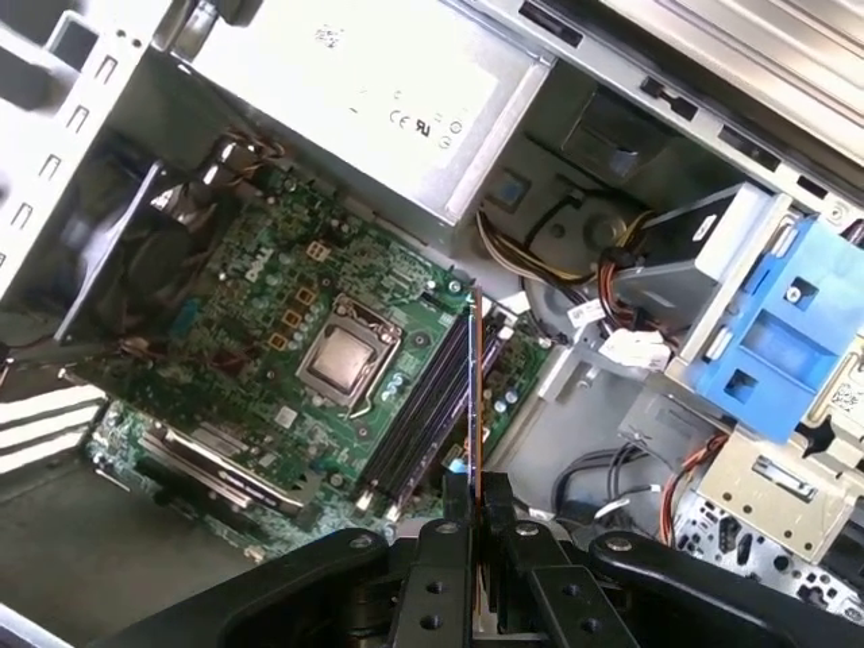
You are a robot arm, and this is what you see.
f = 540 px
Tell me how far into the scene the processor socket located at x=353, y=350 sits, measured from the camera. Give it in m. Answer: It's roughly 0.364 m from the lens.
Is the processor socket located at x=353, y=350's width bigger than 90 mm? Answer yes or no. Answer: no
